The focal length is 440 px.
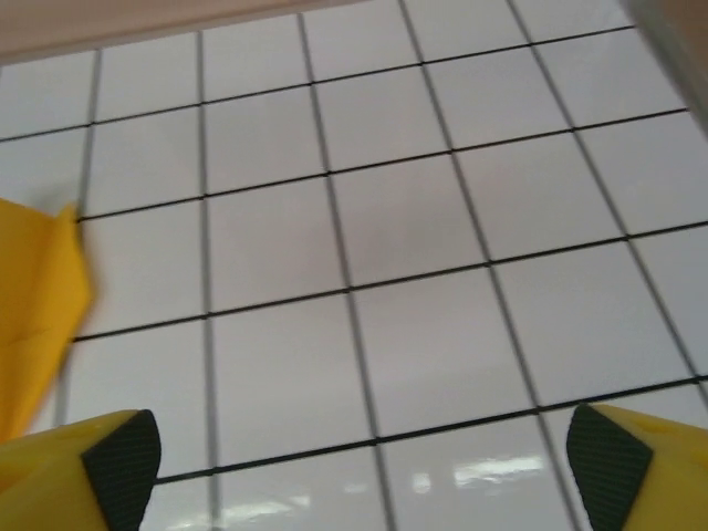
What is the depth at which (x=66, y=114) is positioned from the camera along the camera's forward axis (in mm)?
392

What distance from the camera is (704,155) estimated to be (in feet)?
1.09

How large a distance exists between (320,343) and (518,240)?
15.8cm

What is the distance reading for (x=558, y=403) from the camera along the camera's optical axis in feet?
0.87

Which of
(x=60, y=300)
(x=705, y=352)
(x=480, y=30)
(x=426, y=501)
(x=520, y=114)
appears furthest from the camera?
(x=480, y=30)

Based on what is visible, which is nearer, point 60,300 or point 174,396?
point 174,396

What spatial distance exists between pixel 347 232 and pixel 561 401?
18.0 cm

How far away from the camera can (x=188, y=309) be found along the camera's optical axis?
307 millimetres

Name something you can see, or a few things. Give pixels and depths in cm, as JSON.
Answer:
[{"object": "plane", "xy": [39, 311], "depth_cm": 30.8}]

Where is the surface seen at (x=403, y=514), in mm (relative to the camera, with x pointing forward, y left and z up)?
(247, -28, -139)

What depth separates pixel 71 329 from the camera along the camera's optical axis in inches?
11.88

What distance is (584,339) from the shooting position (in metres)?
0.28

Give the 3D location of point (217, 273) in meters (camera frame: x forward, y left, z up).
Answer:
(0.317, 0.099, -0.003)

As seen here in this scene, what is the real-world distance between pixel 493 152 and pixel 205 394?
27.7cm

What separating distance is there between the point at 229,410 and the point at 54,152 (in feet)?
0.92

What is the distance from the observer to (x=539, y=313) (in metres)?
0.29

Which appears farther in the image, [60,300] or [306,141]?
[306,141]

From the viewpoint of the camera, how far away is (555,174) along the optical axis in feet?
1.09
